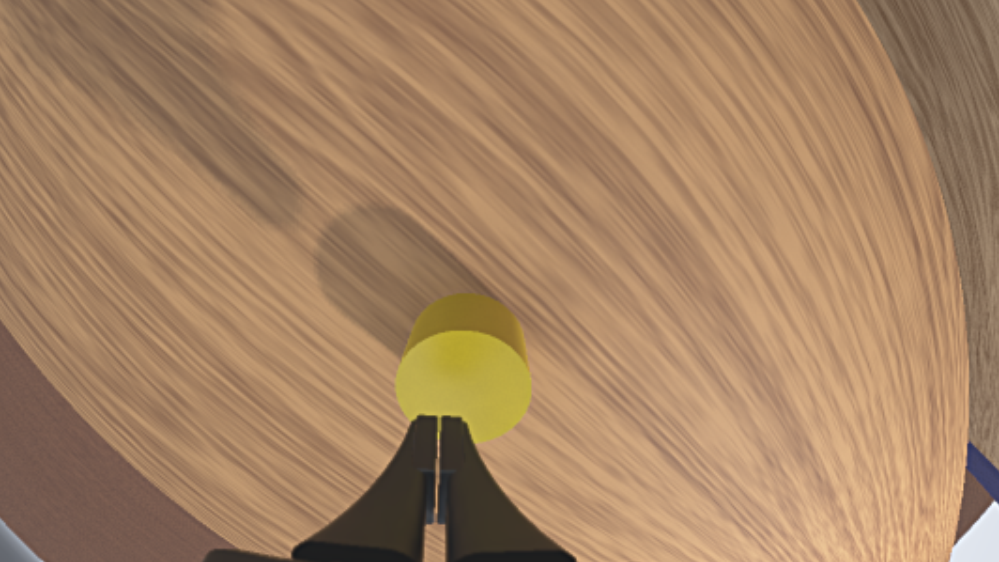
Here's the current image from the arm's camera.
| Camera frame vertical offset sign from the tool axis for the cylinder at column 466, row 365 | up |
| Camera frame vertical offset sign from the tool axis for the spot at pixel column 164, row 32 | up |
| the spot at pixel column 164, row 32 left-right relation to gripper | left |
| sideways alignment to the cylinder at column 466, row 365 (millimetres) | right: 10 |
